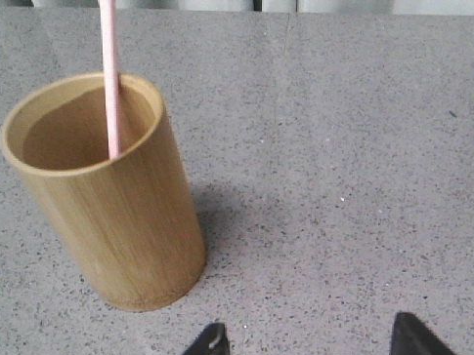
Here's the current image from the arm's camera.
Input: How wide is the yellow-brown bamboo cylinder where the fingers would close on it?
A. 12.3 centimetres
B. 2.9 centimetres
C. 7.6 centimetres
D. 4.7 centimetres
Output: C
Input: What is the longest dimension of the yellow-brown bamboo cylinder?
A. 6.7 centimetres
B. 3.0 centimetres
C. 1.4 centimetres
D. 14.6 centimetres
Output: D
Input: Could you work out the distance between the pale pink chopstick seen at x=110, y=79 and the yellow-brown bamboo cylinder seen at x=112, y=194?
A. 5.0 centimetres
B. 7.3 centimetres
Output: B
